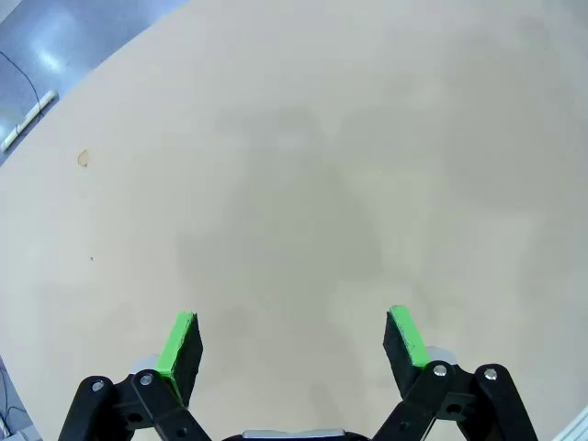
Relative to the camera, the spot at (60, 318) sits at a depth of 0.275 m.
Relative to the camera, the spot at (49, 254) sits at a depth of 0.285 m.
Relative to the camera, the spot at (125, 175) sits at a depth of 0.282 m.
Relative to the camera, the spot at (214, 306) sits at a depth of 0.259 m.
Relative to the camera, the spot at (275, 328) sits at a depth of 0.251 m.
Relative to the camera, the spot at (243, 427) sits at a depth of 0.242 m.
